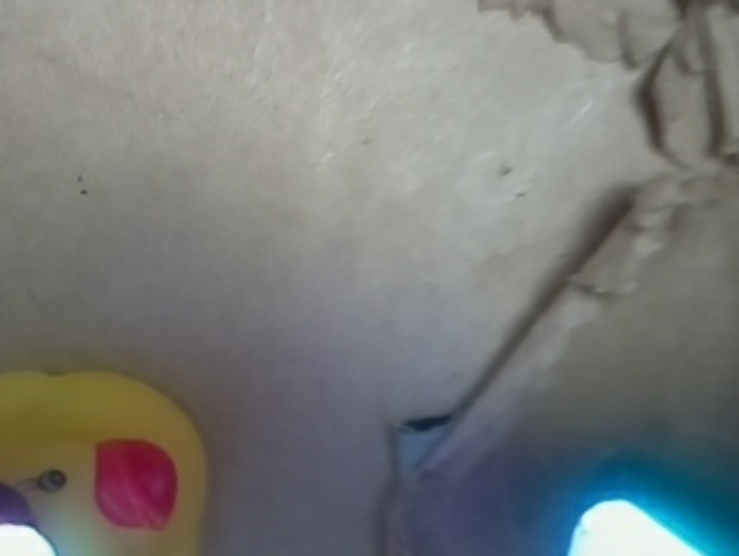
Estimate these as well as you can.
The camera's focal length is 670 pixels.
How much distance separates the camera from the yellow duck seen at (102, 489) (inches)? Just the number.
2.8
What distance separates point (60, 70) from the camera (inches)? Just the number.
3.0
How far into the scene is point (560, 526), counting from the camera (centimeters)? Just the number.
9.4
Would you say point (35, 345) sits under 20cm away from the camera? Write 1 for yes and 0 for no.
1
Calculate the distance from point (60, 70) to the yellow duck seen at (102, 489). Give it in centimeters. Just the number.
4.9
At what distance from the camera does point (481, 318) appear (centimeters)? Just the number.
9.0
